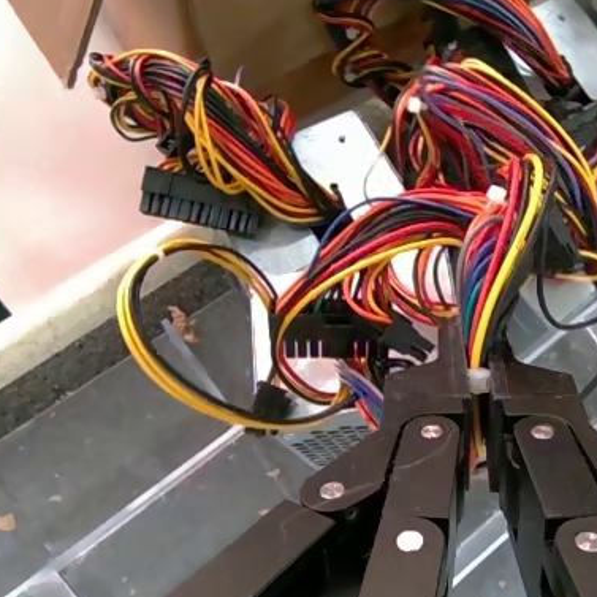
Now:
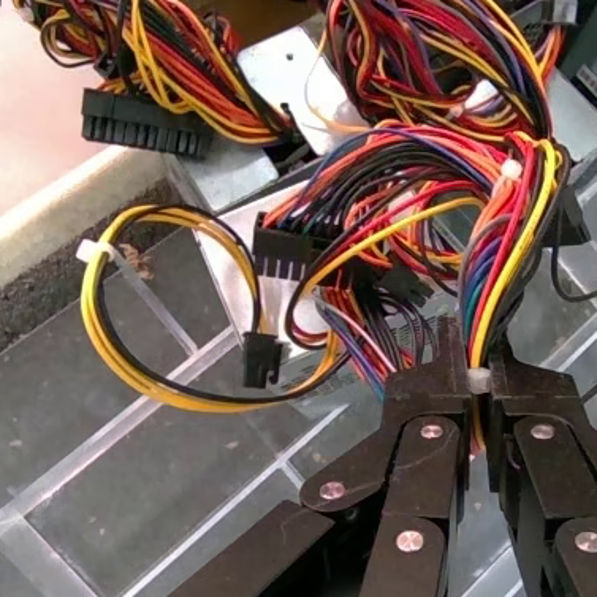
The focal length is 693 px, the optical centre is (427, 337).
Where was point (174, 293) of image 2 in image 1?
[217, 358]
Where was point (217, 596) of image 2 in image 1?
on the gripper
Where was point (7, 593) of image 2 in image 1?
out of view
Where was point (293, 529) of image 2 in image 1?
on the gripper
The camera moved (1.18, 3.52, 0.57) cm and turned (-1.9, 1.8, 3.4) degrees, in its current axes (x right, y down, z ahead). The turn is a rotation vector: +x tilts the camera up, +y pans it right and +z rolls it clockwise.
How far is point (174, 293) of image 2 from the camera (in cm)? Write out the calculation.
In image 1: (217, 358)
Lens distortion: small
With the camera's turn undone = (217, 358) rotated by (1.9, -1.8, -3.4) degrees = (194, 348)
Shift in y = 348 - 293 = 55 px
Pixels from centre = 348 - 337 = 11 px
Depth = (focal length · move down - pixels from centre · move ahead) / shift = (693 · 3.52 - 11 · 0.57) / 55 = (2439.36 - 6.27) / 55 = 2433.09 / 55 = 44.2 cm
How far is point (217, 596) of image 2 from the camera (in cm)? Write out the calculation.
In image 1: it moves with the camera, so can't triangulate
Depth by eye ≈ 8.3 cm
